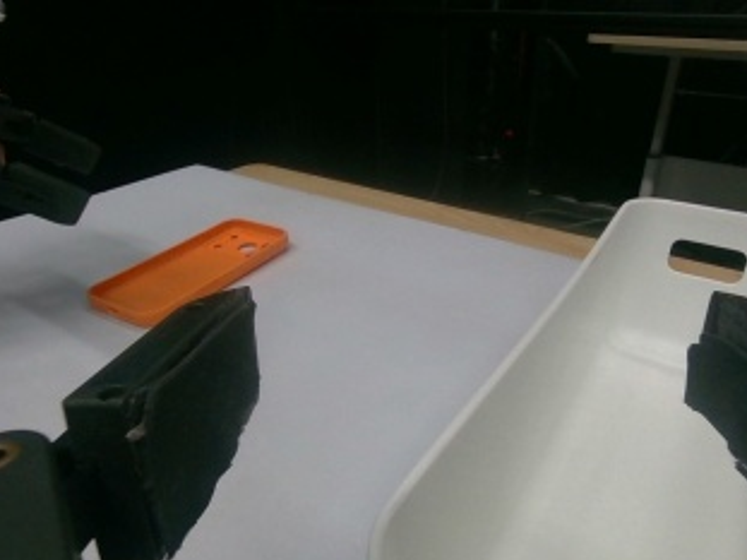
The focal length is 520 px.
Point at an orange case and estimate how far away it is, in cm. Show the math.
Position in the image: (190, 272)
Edges: (108, 312), (276, 228)
Apparent size = sqrt((276 - 108)**2 + (312 - 228)**2) = 188 px
Physical size ~ 15.7 cm
Distance from the camera = focal length * physical size / apparent size = 520 * 15.7 / 188 = 43.4 cm
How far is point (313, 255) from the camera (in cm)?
45.1
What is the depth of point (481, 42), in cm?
198.3
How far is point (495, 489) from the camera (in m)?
0.193
